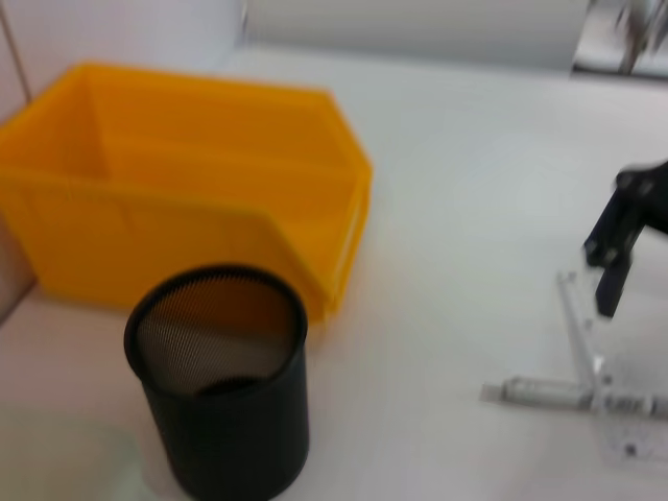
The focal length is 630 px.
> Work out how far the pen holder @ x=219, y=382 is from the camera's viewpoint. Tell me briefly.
The camera is separated from the pen holder @ x=219, y=382 by 38 cm.
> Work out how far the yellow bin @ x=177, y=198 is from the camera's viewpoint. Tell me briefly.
The camera is separated from the yellow bin @ x=177, y=198 by 34 cm.
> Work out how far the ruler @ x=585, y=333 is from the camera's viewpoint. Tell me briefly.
The camera is separated from the ruler @ x=585, y=333 by 42 cm.
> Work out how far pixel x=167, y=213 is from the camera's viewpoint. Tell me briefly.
The camera is separated from pixel x=167, y=213 by 35 cm.
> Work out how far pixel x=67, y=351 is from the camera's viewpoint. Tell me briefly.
The camera is separated from pixel x=67, y=351 by 41 cm.
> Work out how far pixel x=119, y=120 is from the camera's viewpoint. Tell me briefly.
The camera is separated from pixel x=119, y=120 by 47 cm.
